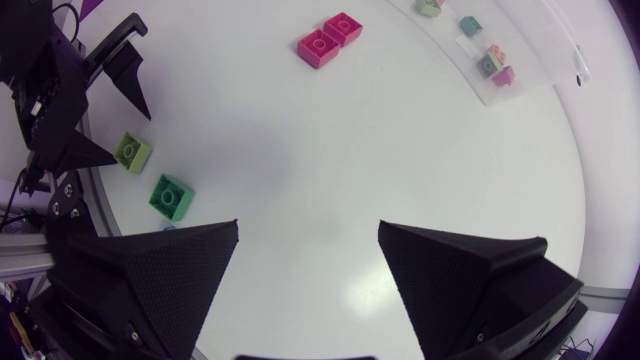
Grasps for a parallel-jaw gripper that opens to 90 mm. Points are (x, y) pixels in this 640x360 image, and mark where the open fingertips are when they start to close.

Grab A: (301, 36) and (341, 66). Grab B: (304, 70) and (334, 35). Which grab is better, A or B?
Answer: A

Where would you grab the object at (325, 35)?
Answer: [[301, 30], [333, 79]]

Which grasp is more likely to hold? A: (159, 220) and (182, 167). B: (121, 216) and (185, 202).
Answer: A

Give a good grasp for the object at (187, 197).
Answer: [[149, 181], [202, 222]]

